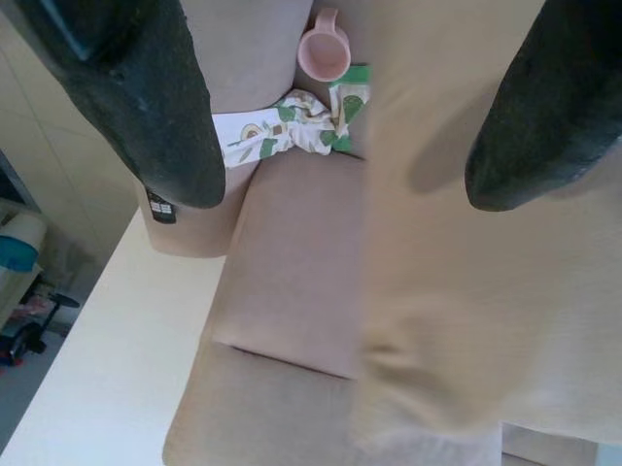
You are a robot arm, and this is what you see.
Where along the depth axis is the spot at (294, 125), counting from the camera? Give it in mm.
736 mm.
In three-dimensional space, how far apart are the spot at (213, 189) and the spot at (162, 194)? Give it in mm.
14 mm.
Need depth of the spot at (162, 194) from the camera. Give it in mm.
89 mm.
